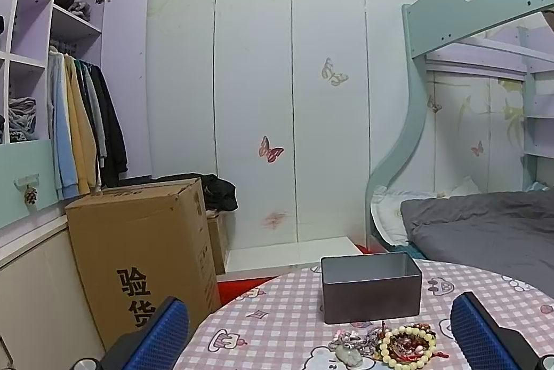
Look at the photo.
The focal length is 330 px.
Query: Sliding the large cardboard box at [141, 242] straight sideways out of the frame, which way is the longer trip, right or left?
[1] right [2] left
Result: 1
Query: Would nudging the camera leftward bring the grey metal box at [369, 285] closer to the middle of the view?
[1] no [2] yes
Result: 1
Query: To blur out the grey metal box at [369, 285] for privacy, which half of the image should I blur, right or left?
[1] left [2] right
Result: 2
